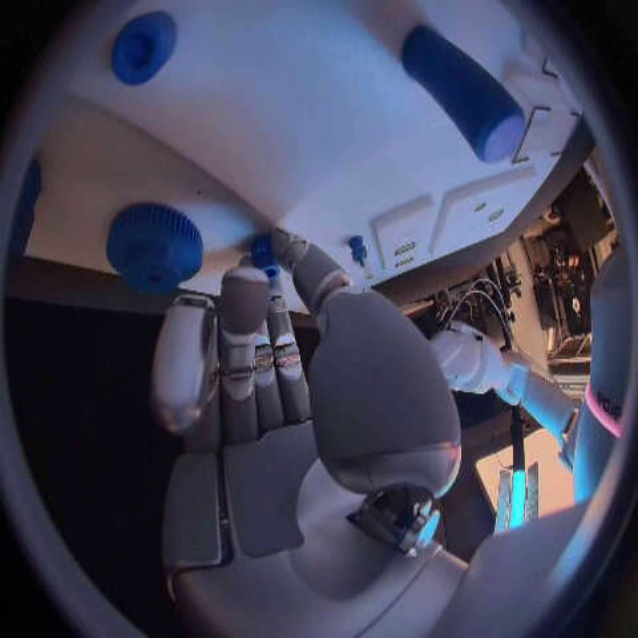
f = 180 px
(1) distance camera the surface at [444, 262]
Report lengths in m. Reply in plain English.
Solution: The surface at [444, 262] has a depth from the camera of 0.260 meters.
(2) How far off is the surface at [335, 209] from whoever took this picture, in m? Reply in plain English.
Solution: From the lens, the surface at [335, 209] is about 0.108 meters away.
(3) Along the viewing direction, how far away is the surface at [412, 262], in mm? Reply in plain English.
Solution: The surface at [412, 262] has a depth from the camera of 208 millimeters.
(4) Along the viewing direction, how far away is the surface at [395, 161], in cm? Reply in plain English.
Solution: Seen from the camera, the surface at [395, 161] lies at a depth of 7.7 centimeters.
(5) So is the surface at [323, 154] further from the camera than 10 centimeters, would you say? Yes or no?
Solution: No
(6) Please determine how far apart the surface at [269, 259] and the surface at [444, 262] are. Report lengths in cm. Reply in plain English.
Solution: The distance from the surface at [269, 259] to the surface at [444, 262] is 30.3 centimeters.
